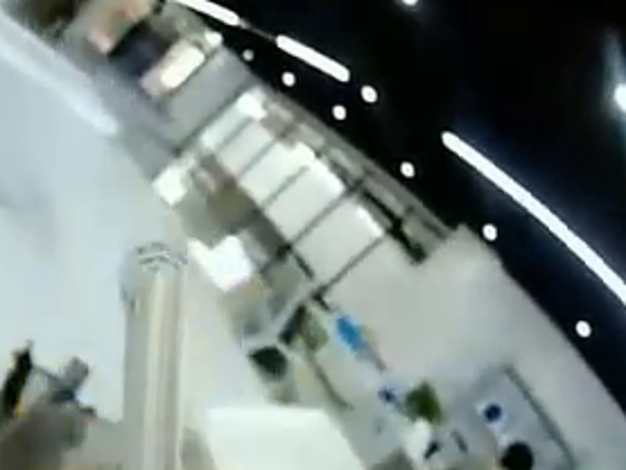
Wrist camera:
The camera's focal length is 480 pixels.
[INFO] closer to camera (pixel (44,21) vs pixel (292,310)): Pixel (292,310)
[INFO] viewer distance to pixel (245,62): 5.90 m
[INFO] pixel (561,310) minus pixel (288,324) depth: 2.30 m
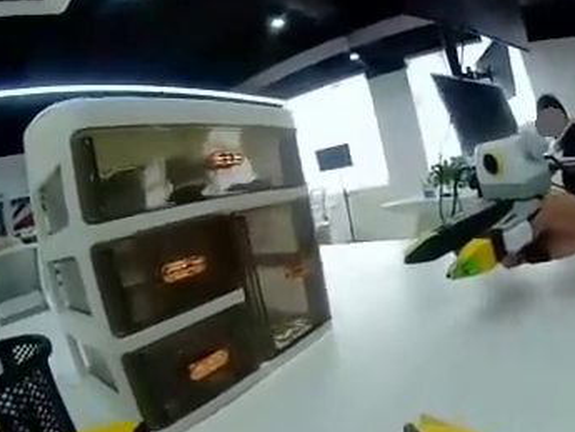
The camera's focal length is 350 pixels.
[INFO] closer to camera (pixel (539,307) vs pixel (327,160)): Pixel (539,307)
[INFO] viewer distance to pixel (389,299): 0.41 m
[INFO] pixel (364,147) minus pixel (59,55) depth: 2.09 m
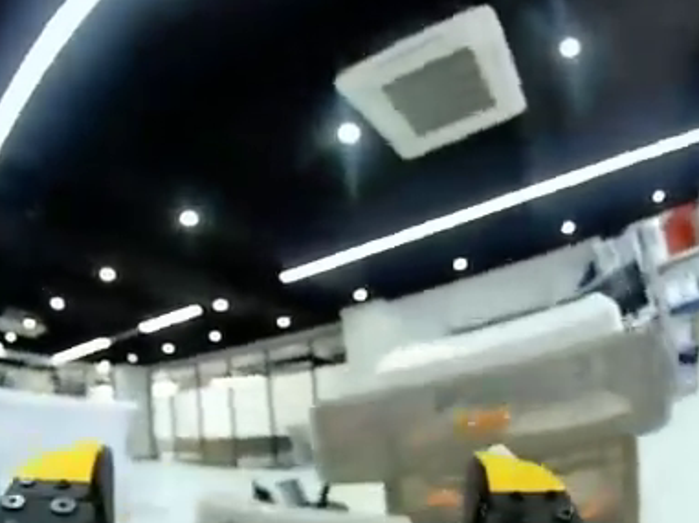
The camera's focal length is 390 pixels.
[INFO] closer to camera (pixel (343,63) vs pixel (254,255)): Pixel (343,63)
[INFO] viewer distance to pixel (439,81): 1.99 m
[INFO] pixel (338,188) minus pixel (474,109) depth: 0.96 m
